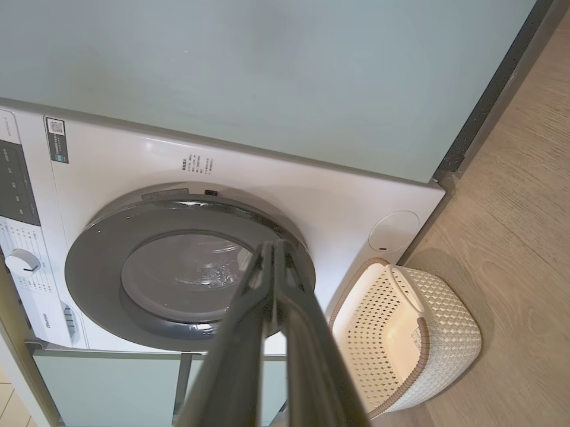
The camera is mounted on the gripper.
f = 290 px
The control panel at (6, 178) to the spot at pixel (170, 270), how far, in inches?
Approximately 12.0 in.

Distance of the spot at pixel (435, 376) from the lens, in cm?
Approximately 45.0 cm.

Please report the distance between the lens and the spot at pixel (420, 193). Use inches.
Approximately 21.6 in.

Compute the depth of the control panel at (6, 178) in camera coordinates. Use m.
Approximately 0.406 m.

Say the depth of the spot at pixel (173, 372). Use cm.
Approximately 79.2 cm.

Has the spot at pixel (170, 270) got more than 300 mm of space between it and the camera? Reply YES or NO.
YES.

